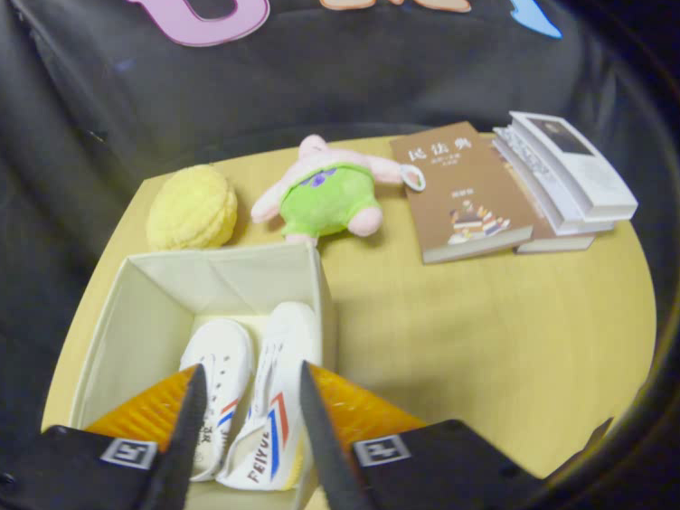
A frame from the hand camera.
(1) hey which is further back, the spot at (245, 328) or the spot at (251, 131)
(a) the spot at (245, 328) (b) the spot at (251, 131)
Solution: (b)
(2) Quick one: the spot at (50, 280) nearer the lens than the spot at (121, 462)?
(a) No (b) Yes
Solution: (a)
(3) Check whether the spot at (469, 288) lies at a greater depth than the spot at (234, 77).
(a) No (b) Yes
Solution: (a)
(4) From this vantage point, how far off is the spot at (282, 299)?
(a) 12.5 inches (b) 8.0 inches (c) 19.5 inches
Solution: (a)
